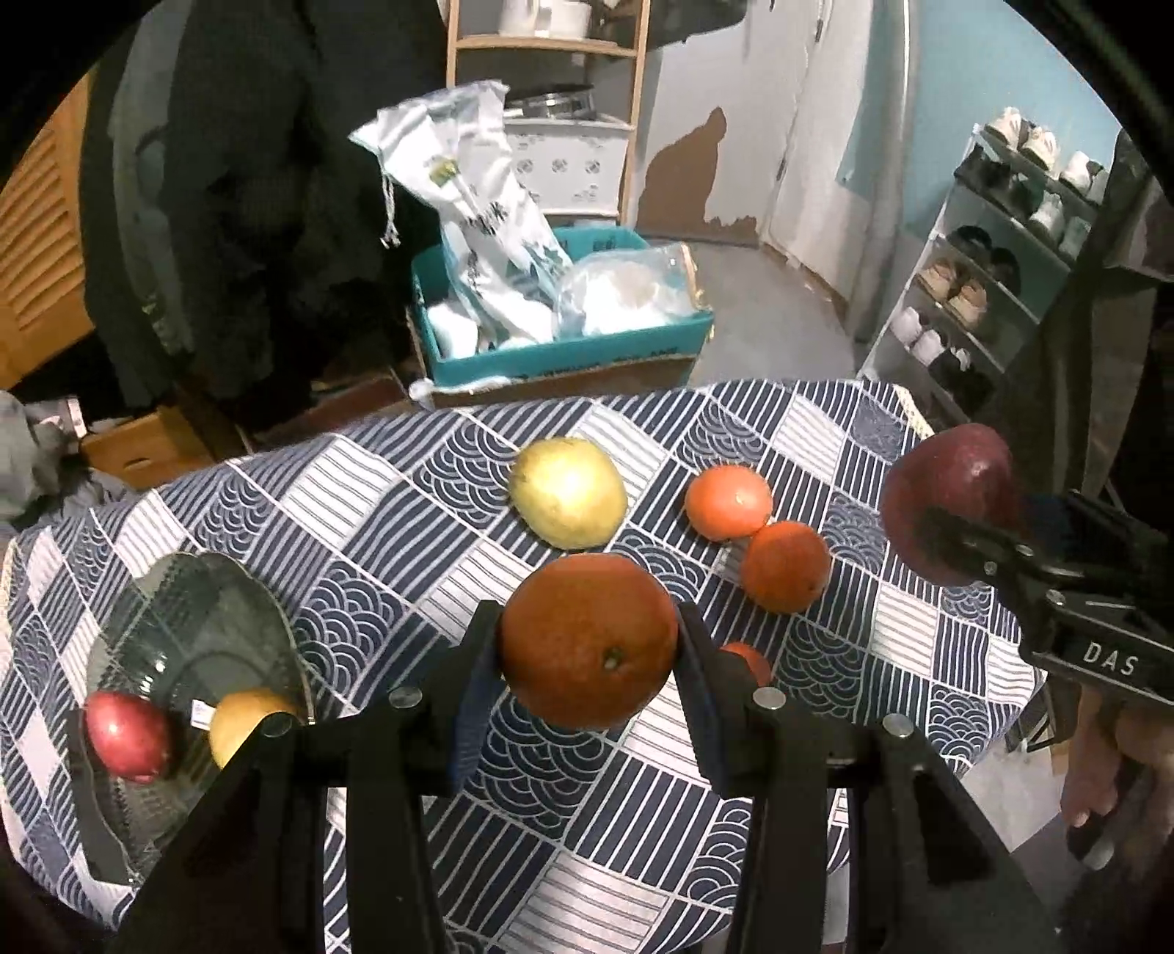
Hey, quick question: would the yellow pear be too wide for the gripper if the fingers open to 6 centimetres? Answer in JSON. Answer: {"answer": true}
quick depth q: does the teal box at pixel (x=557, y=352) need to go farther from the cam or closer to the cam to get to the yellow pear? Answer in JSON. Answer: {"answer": "closer"}
